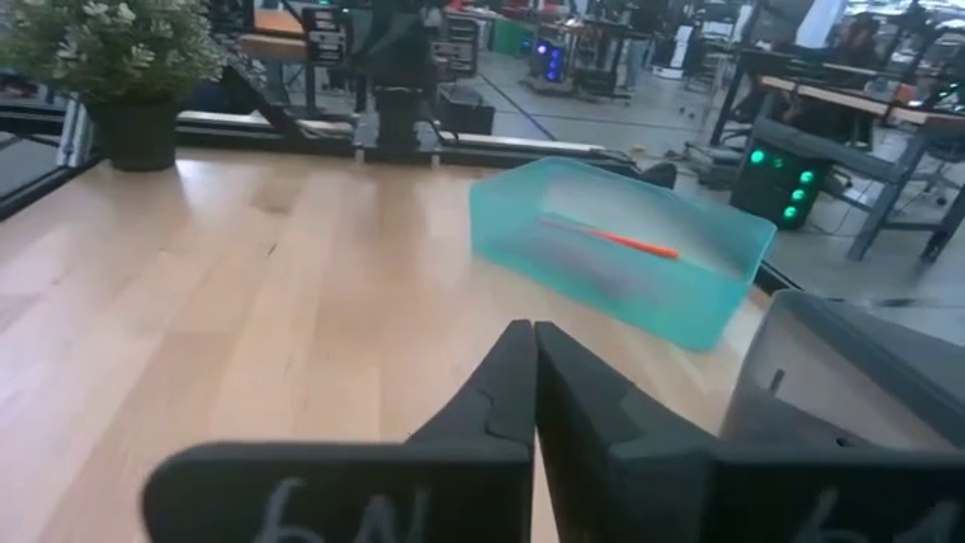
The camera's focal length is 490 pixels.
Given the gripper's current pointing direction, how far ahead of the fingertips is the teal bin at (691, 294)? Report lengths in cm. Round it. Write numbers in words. Twenty-five centimetres
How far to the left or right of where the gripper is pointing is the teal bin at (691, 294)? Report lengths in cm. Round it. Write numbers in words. Right: fifteen centimetres
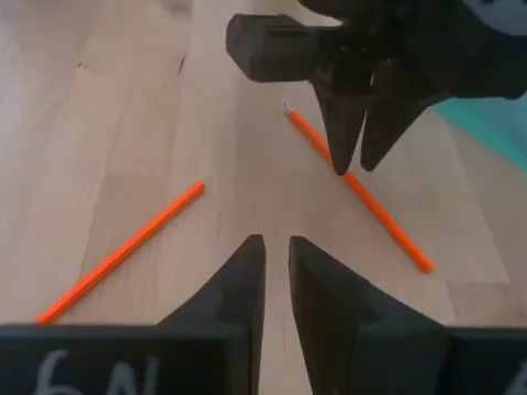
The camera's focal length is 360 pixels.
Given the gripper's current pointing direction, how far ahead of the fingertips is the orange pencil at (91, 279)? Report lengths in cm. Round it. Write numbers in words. Eight centimetres
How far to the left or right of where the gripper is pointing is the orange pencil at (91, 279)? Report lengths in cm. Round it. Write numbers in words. Left: ten centimetres
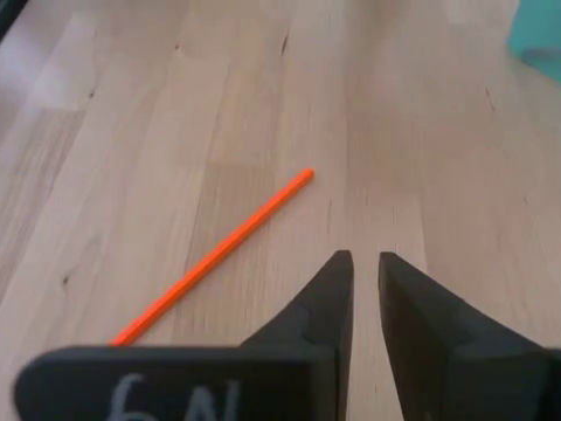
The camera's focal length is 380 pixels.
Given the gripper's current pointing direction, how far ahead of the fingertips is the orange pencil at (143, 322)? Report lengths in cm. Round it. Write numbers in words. Seven centimetres
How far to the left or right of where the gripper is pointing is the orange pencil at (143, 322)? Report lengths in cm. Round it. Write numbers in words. Left: eleven centimetres
